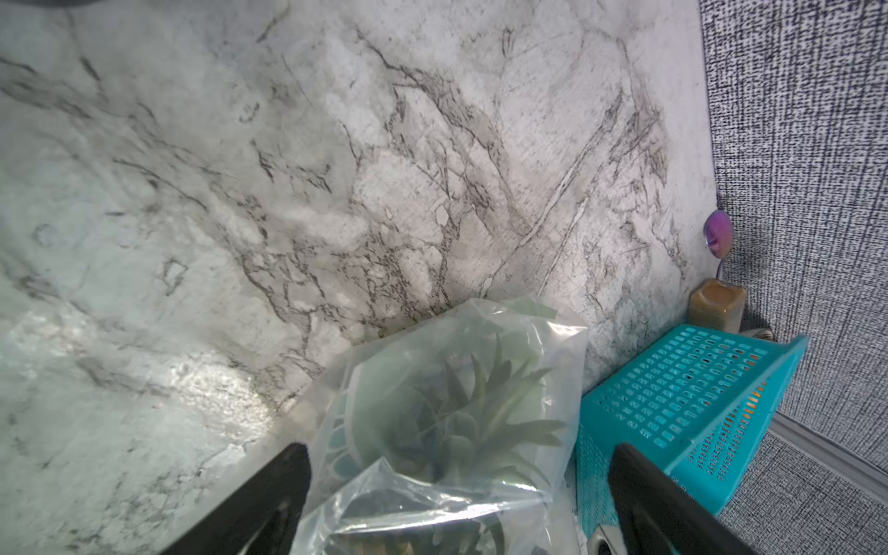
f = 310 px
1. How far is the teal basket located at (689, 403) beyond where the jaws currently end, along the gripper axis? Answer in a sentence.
Looking down the gripper's axis, the fingertips are behind the teal basket located at (689, 403) by 5.9 in.
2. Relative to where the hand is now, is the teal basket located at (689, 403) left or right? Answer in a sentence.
Compared with the jaws, the teal basket located at (689, 403) is off to the right.
